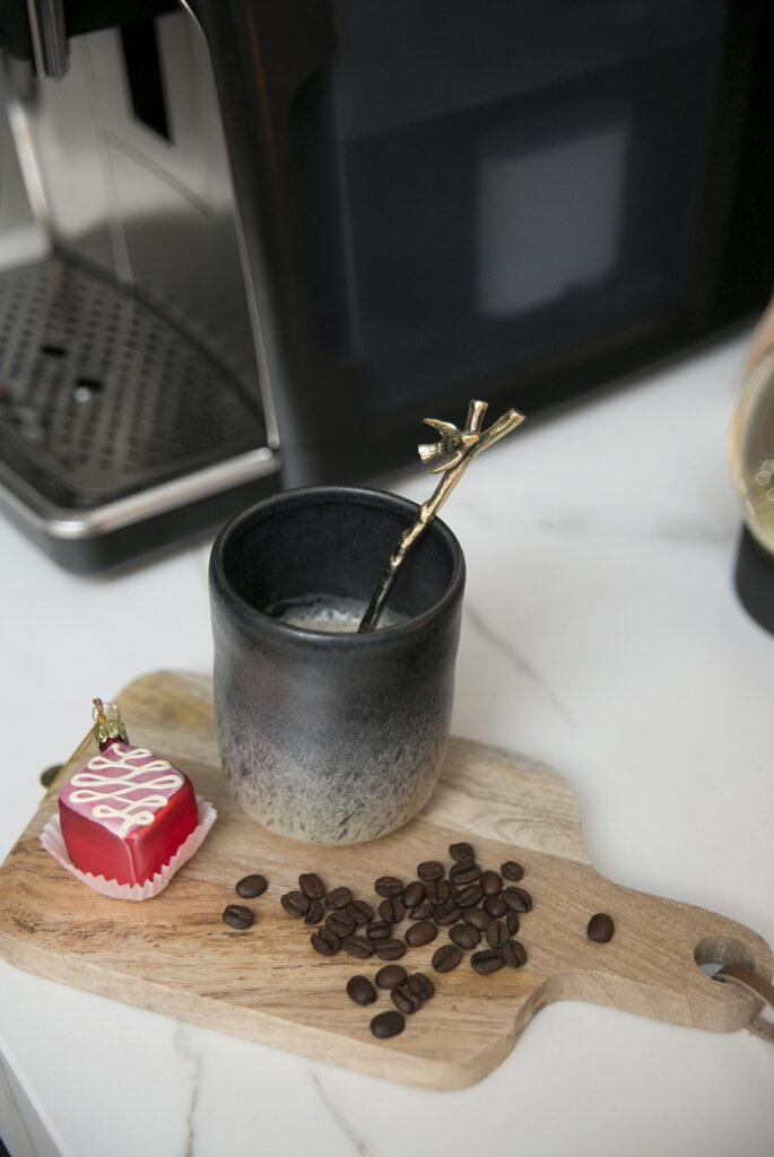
The width across the black and grey mug works out to 7.3 centimeters.
The estimate for the length of the black and grey mug is 11.0 centimeters.
Looking through the camera, the black and grey mug is about 55.0 centimeters away.
